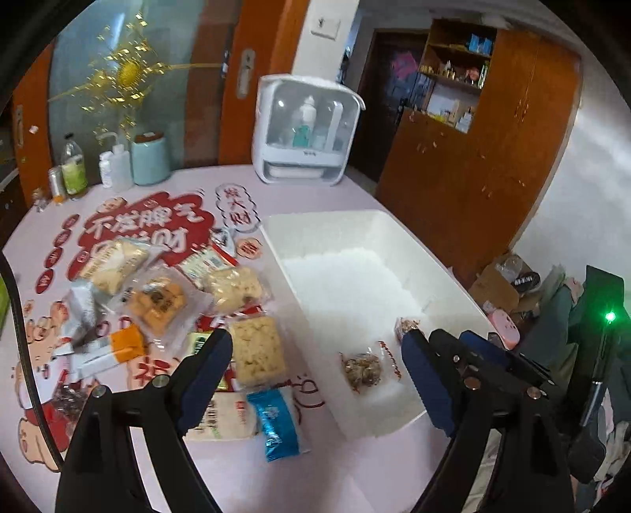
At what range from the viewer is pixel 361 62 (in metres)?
2.279

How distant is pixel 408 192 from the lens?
199.5cm

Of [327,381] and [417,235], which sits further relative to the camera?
[417,235]

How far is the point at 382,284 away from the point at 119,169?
698 mm

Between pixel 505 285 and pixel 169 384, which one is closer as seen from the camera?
pixel 169 384

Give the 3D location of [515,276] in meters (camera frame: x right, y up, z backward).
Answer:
(1.451, -0.059, -1.303)

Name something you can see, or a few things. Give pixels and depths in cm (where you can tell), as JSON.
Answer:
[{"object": "white clear-fronted case", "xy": [305, 130]}, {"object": "white bin", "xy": [275, 245]}, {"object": "pale square cake", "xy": [258, 351], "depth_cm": 25.8}, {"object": "blue packet", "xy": [275, 422], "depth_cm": 20.7}, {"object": "teal jar", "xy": [150, 157], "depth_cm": 47.4}]

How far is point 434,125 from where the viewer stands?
1.570 metres

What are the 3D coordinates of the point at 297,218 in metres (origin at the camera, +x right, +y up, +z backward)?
(-0.025, 0.076, -0.372)

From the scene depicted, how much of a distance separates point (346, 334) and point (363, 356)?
0.056 metres

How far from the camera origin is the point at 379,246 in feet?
1.544

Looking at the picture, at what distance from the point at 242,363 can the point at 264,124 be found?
52.3cm

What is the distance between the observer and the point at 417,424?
24.5 cm

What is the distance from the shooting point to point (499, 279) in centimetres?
119.7

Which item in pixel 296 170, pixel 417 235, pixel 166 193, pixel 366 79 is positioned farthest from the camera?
pixel 366 79

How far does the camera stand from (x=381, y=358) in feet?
1.029

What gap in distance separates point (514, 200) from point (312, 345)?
5.636 feet

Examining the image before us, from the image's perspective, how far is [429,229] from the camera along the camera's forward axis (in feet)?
6.169
